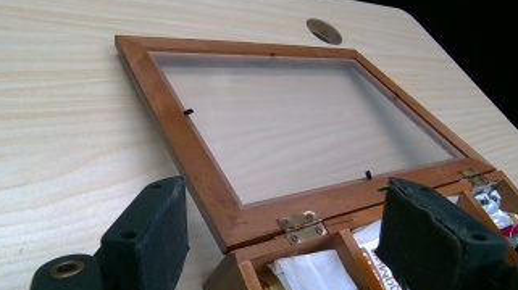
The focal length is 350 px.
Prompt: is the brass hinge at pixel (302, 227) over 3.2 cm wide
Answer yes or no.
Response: no

